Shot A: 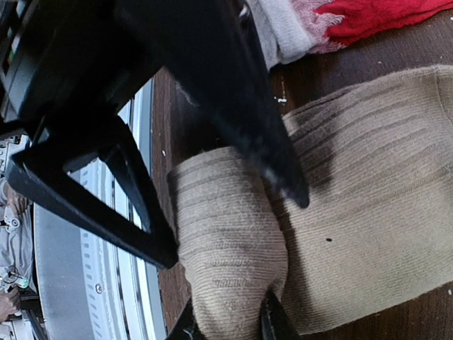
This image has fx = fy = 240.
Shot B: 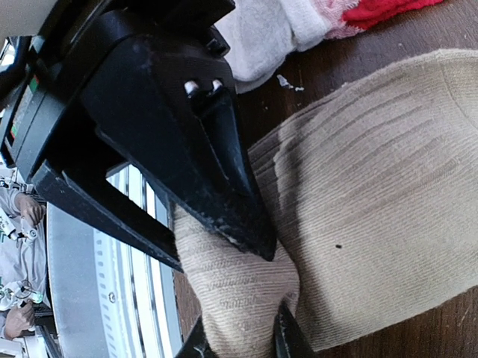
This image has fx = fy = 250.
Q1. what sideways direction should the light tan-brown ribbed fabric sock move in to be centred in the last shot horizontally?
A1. left

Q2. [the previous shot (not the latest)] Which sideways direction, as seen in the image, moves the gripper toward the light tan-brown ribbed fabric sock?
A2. right

